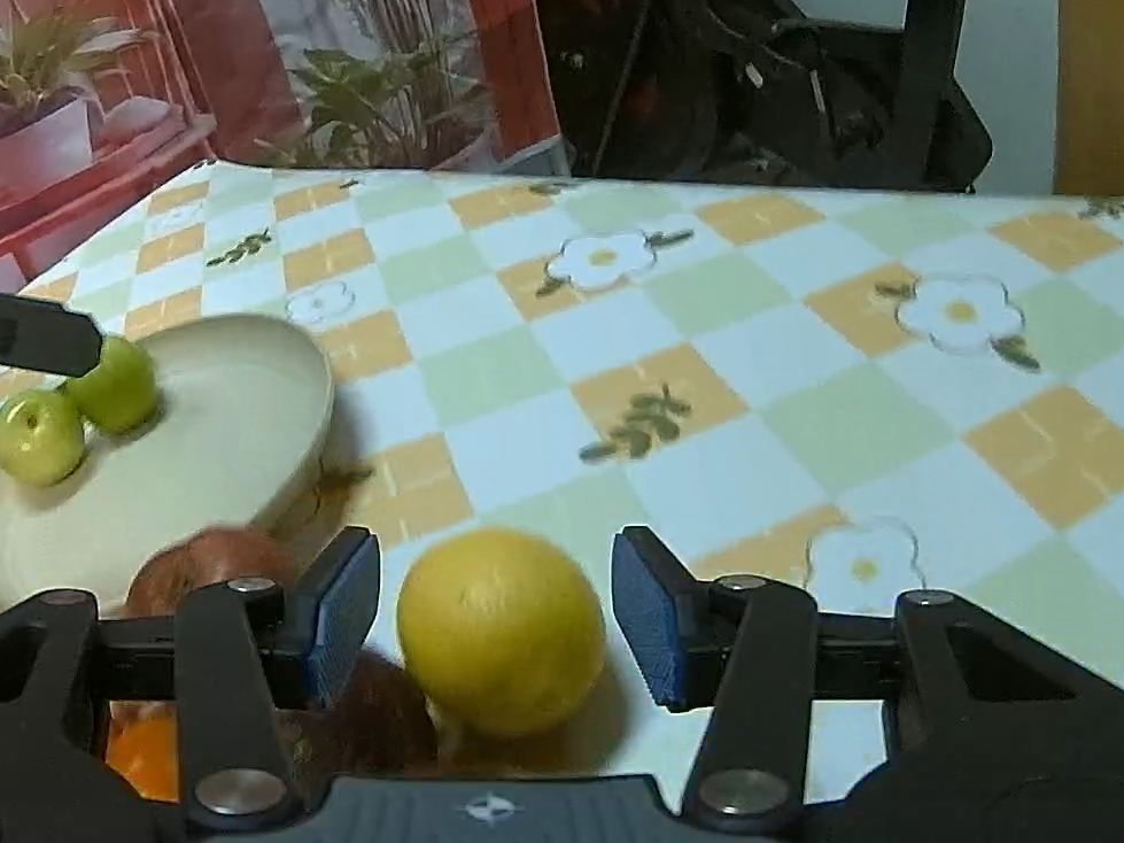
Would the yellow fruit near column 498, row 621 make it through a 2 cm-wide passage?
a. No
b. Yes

a

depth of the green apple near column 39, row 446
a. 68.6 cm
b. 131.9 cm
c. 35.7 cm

c

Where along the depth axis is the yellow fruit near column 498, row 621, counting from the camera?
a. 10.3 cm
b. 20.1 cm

b

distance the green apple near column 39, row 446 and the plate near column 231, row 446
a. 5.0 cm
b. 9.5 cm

b

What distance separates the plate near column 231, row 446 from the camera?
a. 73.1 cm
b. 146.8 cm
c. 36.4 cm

c

